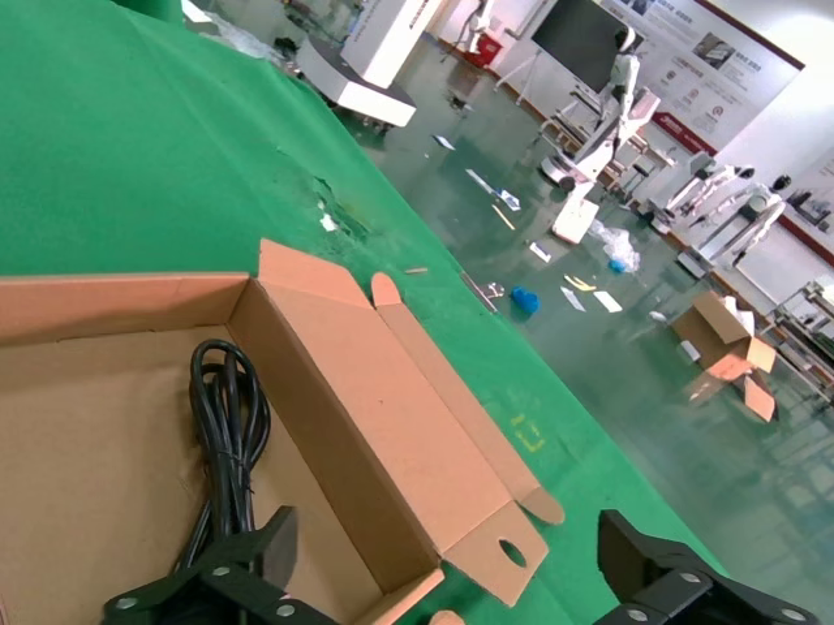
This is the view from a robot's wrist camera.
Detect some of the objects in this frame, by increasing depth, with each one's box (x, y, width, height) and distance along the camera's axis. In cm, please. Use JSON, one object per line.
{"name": "coiled black cable", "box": [175, 340, 96, 232], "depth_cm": 32.4}
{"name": "open cardboard box", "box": [0, 242, 563, 383], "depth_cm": 32.9}
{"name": "blue plastic cap", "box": [511, 286, 30, 29], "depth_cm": 259.8}
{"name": "small cardboard box", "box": [672, 292, 103, 90], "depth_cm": 359.6}
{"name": "clear plastic bag", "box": [589, 220, 52, 53], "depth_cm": 466.2}
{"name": "white humanoid robot", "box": [539, 29, 122, 214], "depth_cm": 467.8}
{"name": "white humanoid robot", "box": [692, 174, 100, 93], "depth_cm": 555.4}
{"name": "white poster board", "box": [599, 0, 205, 155], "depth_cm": 599.1}
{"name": "black display screen", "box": [532, 0, 94, 92], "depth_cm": 625.5}
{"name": "red box", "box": [464, 34, 39, 35], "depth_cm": 682.6}

